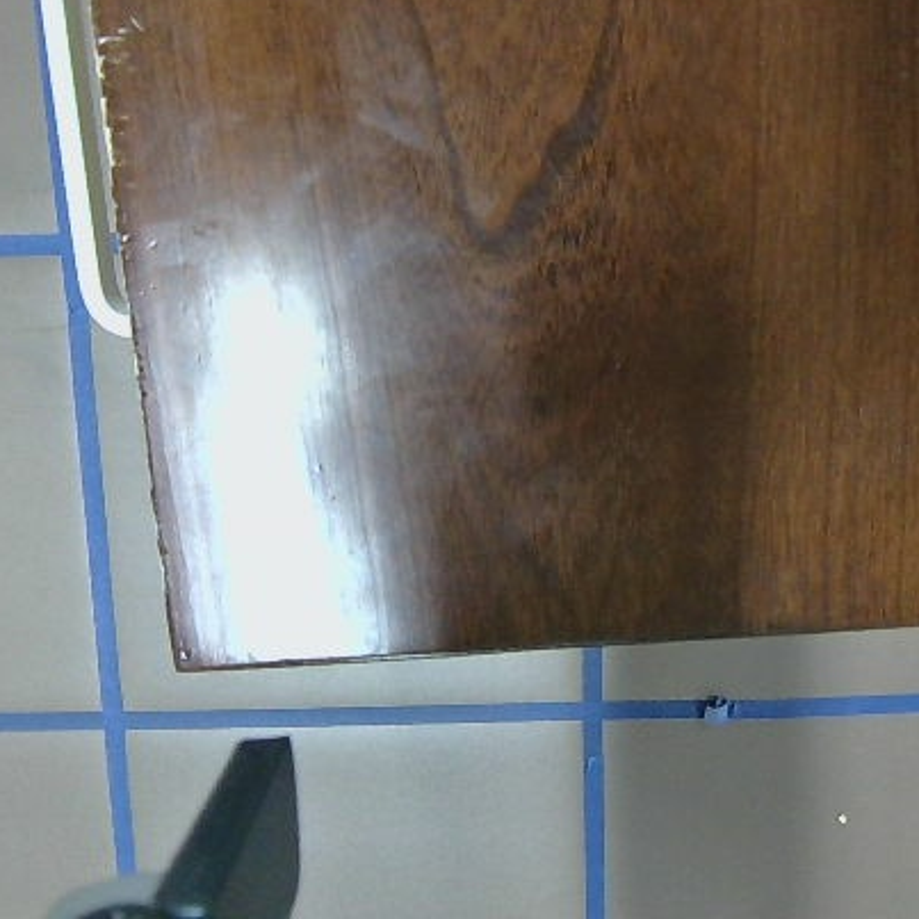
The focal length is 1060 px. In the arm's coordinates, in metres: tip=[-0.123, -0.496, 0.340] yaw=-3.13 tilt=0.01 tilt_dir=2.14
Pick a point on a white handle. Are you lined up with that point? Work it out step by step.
White handle: at (62, 51)
Going straight down, the gripper lands at: (573, 521)
Offset right in the picture ≈ -0.161 m
Offset up in the picture ≈ 0.143 m
Picture right, in the arm's axes = (cos(yaw), sin(yaw)) = (cos(-3.13), sin(-3.13)) = (-1.000, -0.012)
Picture up, in the arm's axes = (-sin(yaw), cos(yaw)) = (0.012, -1.000)
Move = offset right × picture right + offset up × picture up = -0.161 × (-1.000, -0.012) + 0.143 × (0.012, -1.000) = (0.163, -0.141) m
New position = tip + move = (-0.123, -0.496) + (0.163, -0.141) = (0.040, -0.637) m
Distance to move = √(0.163² + (-0.141)²) = 0.216 m
Lined up (within 0.02 m)? 0.216 ≥ 0.02, so no
